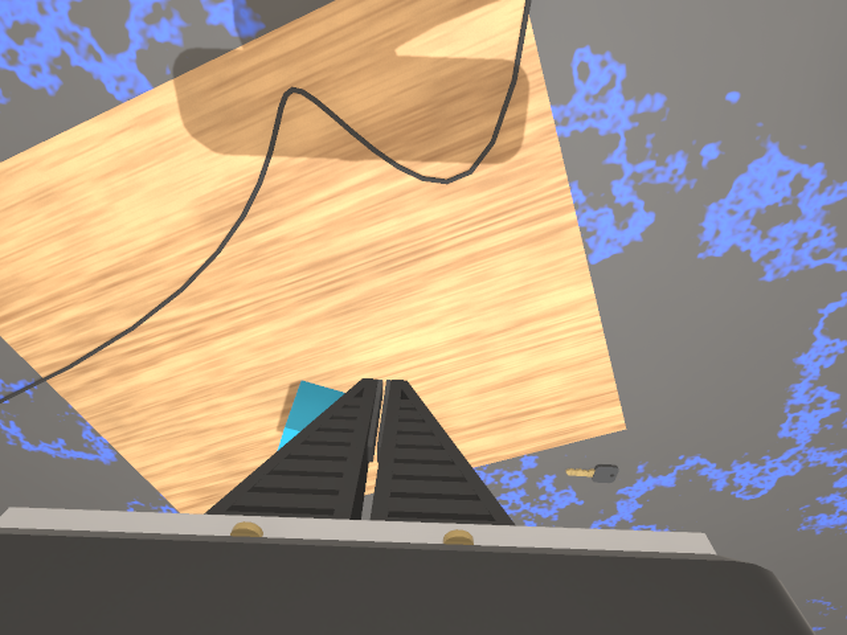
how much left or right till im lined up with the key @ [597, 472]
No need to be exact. right: 16 centimetres
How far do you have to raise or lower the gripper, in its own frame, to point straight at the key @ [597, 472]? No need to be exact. down: 24 centimetres
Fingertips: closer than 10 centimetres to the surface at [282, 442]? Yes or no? no
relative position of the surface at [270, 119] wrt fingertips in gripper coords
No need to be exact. left: 8 centimetres, up: 5 centimetres, forward: 19 centimetres
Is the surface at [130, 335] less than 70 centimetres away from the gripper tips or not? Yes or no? yes
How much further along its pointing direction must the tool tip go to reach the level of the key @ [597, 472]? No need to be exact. 20 centimetres
